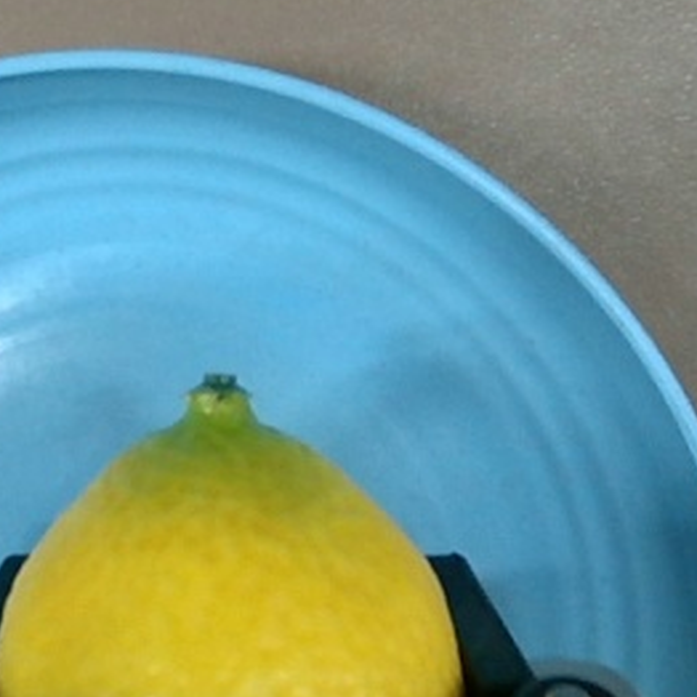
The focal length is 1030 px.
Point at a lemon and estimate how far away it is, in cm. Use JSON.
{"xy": [227, 663], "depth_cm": 10.7}
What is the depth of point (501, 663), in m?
0.122
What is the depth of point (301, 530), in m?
0.122
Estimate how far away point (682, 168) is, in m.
0.178
